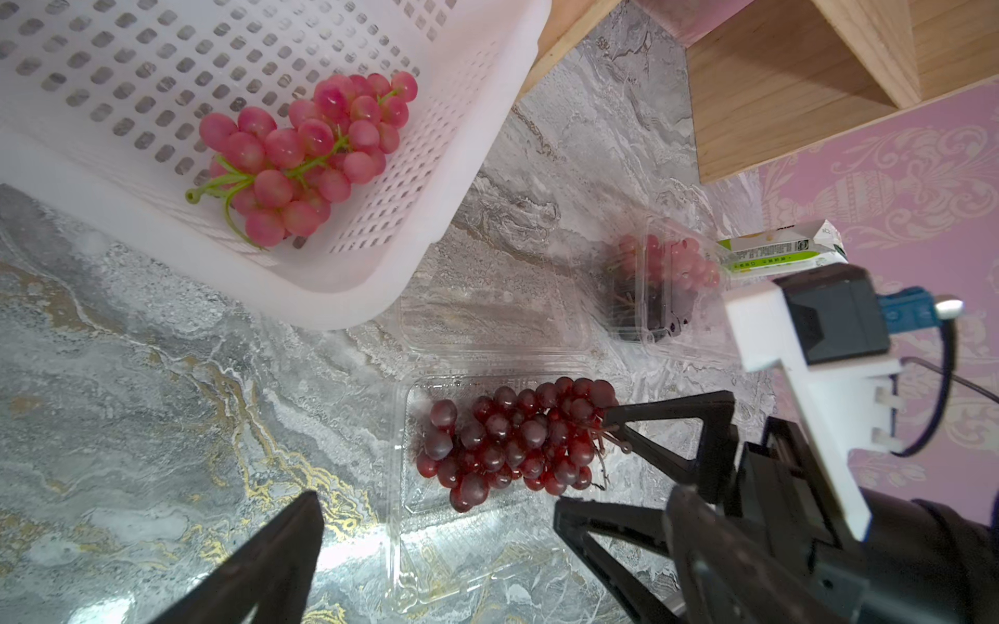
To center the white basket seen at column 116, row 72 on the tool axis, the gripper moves 19.9 cm to the left and 10.8 cm up.
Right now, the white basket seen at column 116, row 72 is 27.4 cm from the gripper tips.
